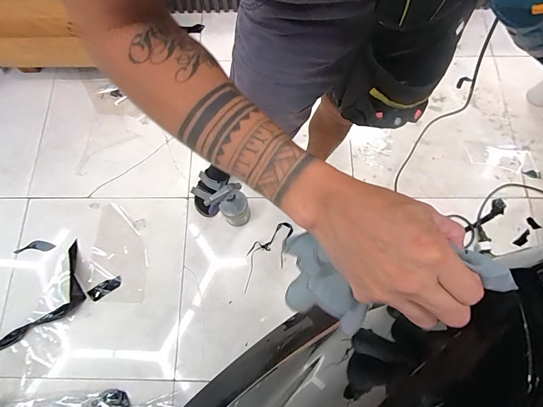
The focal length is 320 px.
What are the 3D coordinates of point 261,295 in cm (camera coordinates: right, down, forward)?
(-3.6, 30.9, 106.3)

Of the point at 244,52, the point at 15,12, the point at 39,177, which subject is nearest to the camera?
the point at 244,52

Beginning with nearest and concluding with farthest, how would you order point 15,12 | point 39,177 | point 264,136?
point 264,136, point 15,12, point 39,177

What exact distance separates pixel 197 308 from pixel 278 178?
92.7cm

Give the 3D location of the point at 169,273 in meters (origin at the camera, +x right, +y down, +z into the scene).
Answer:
(-0.366, 0.250, 1.113)

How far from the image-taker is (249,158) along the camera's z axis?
233mm

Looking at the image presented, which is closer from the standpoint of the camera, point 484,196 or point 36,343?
point 36,343

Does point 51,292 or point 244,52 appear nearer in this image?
point 244,52

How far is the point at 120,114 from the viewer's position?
124.2cm

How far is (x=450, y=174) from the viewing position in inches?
48.23

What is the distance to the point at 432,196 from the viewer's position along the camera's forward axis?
1203 millimetres

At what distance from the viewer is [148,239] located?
1.121 meters

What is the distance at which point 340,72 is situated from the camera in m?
0.480

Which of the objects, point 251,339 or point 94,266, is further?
point 94,266

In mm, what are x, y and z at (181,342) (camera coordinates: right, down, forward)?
(-296, 455, 1023)

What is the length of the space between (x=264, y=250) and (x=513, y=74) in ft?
4.982

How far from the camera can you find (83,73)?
1322 mm

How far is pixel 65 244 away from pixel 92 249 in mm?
98

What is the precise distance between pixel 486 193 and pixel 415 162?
0.270m

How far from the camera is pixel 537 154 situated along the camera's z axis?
4.066 ft

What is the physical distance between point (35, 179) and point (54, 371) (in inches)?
26.97

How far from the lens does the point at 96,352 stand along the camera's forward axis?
3.358 ft

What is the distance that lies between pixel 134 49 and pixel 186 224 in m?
0.961
